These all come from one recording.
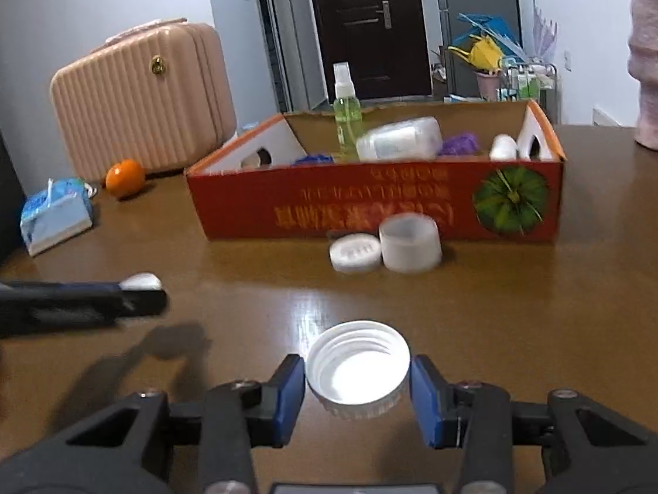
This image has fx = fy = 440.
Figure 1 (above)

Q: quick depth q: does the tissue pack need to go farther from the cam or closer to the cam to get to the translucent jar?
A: Closer.
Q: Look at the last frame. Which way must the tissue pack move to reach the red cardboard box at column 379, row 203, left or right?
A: Right.
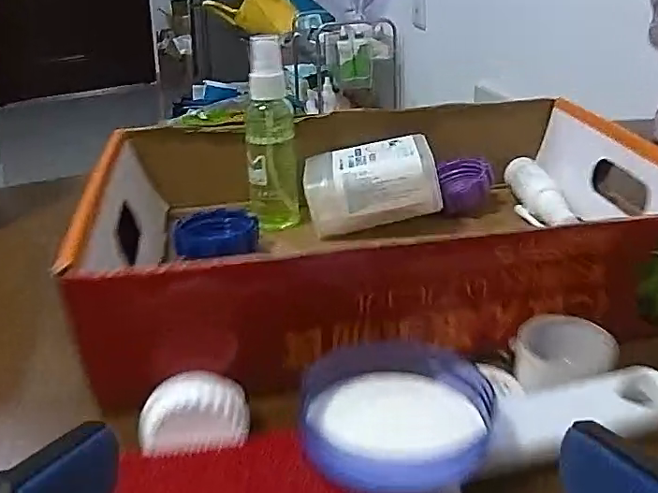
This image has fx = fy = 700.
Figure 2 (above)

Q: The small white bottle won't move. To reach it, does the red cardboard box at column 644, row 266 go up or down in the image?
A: Up.
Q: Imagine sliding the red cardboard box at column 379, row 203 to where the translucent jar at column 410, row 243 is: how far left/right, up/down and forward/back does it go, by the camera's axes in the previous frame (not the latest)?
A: 0.020 m to the right / 0.033 m down / 0.034 m back.
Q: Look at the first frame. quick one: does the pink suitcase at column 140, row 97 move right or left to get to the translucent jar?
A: Right.
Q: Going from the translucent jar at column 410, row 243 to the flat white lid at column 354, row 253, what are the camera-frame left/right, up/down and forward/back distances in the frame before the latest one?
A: 0.040 m to the left / 0.006 m down / 0.026 m forward.
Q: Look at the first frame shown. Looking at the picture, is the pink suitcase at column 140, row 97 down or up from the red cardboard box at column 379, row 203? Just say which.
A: Up.
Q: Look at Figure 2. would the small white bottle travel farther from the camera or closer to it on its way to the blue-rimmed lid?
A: Closer.
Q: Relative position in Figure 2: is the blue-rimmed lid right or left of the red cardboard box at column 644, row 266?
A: Left.
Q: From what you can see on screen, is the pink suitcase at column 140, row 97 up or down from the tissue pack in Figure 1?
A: Up.
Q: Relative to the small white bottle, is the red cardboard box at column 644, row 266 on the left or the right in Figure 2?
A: Right.
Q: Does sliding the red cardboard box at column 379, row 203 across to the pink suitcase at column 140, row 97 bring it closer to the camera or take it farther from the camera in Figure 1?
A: Farther.
